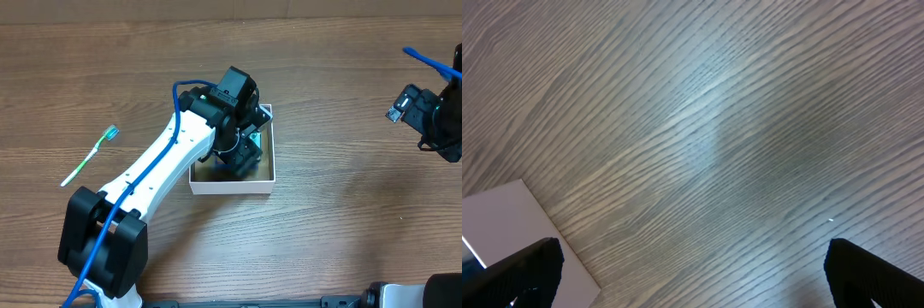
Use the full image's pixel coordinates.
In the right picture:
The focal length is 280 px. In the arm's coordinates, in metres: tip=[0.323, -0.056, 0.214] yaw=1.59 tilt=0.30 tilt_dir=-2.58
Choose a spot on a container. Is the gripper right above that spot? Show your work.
Container: pixel (495, 220)
Going straight down, the gripper lands at: (722, 149)
Gap right in the picture ≈ -0.246 m
Gap up in the picture ≈ -0.077 m
Picture right, in the arm's axes = (cos(yaw), sin(yaw)) = (cos(1.59), sin(1.59)) = (-0.019, 1.000)
Picture up, in the arm's axes = (-sin(yaw), cos(yaw)) = (-1.000, -0.019)
Move = gap right · picture right + gap up · picture up = -0.246 · (-0.019, 1.000) + (-0.077) · (-1.000, -0.019) = (0.082, -0.245) m
Goal = tip + move = (0.323, -0.056) + (0.082, -0.245) = (0.405, -0.301) m
Length of the move = √(0.082² + (-0.245)²) = 0.258 m
Lined up (within 0.02 m)? 0.258 ≥ 0.02, so no
